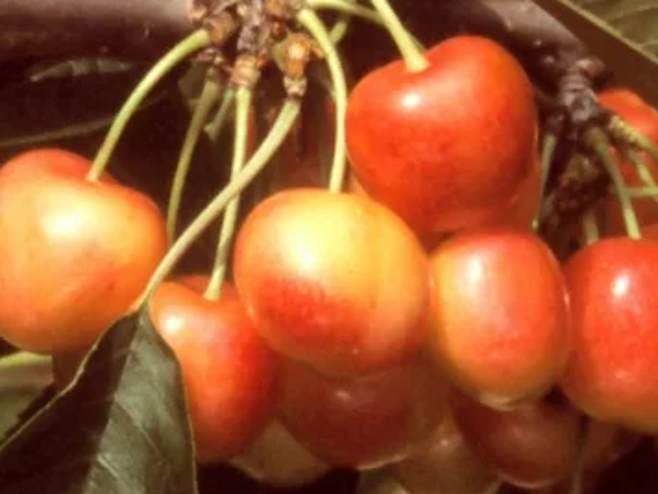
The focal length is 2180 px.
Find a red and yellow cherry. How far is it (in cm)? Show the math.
Location: (444, 134)
Endpoints: (368, 191), (525, 74)
Span in pixels = √((525 - 368)² + (191 - 74)²) = 196 px
True span ≈ 2.2 cm
Distance from the camera = focal length × true span / span in pixels = 2180 × 2.2 / 196 = 24.5 cm
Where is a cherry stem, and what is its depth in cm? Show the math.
Location: (233, 202)
Endpoints: (215, 300), (246, 87)
Span in pixels = √((246 - 215)² + (300 - 87)²) = 215 px
True span ≈ 2.6 cm
Distance from the camera = focal length × true span / span in pixels = 2180 × 2.6 / 215 = 26.4 cm
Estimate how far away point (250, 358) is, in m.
0.25
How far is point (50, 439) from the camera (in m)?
0.25
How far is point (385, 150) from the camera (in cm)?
24.6
